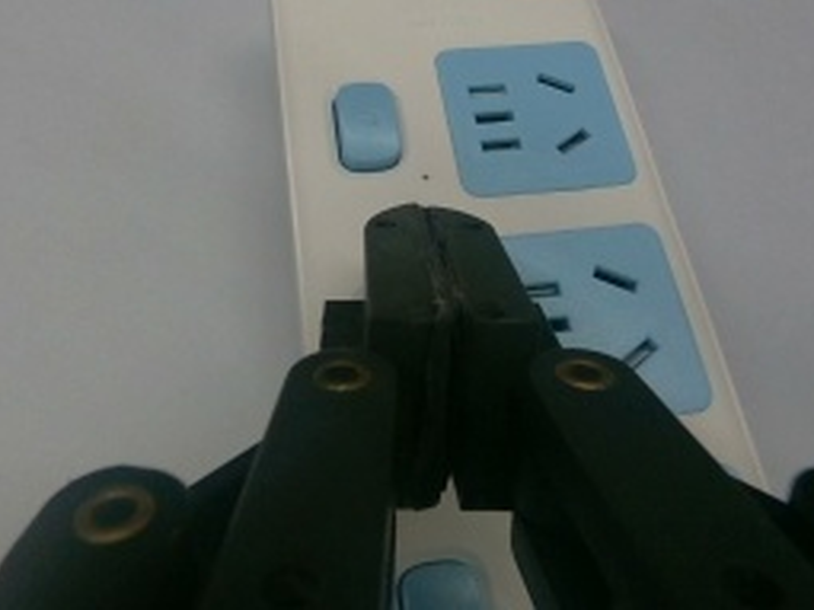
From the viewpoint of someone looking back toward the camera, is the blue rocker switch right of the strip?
Yes.
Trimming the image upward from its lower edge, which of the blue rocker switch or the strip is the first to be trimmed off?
The blue rocker switch.
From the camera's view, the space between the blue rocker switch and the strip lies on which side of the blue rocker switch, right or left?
Right.
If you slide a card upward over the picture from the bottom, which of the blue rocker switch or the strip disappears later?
The strip.
